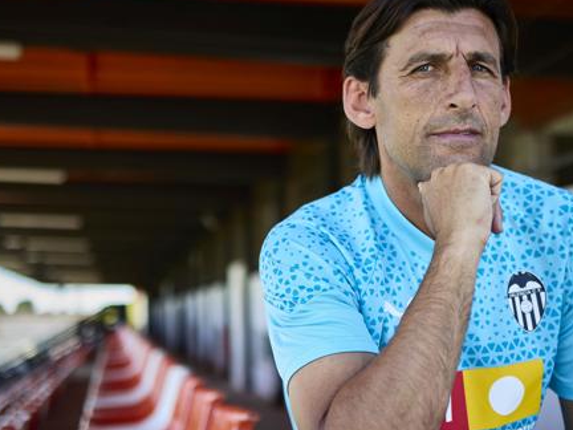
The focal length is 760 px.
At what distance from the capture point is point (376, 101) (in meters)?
1.26

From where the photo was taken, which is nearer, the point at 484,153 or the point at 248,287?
the point at 484,153

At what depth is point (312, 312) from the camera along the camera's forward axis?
40.3 inches

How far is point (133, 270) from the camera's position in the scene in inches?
1329

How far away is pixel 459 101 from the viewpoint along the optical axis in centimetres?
115

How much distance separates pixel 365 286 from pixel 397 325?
0.25 ft

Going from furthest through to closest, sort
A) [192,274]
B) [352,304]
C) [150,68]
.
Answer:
1. [192,274]
2. [150,68]
3. [352,304]

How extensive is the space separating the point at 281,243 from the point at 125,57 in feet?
18.8

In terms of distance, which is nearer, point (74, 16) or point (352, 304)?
point (352, 304)

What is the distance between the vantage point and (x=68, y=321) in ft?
125

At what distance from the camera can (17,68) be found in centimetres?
656

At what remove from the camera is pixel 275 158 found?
409 inches

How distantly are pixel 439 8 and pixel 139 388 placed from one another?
5495 millimetres

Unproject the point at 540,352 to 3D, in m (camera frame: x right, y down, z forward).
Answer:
(0.39, 0.21, 1.17)

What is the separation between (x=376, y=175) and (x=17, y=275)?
3551 centimetres

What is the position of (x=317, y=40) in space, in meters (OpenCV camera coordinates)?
(0.21, -1.19, 5.26)

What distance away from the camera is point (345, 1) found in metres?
4.92

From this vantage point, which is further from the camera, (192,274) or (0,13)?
(192,274)

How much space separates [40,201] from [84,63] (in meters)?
6.15

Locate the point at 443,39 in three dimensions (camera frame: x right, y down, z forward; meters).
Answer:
(0.24, -0.27, 1.19)

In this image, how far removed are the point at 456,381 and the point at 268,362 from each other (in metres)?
10.0

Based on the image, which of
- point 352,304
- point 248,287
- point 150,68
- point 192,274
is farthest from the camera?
point 192,274

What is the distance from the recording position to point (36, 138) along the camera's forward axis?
9.13 m
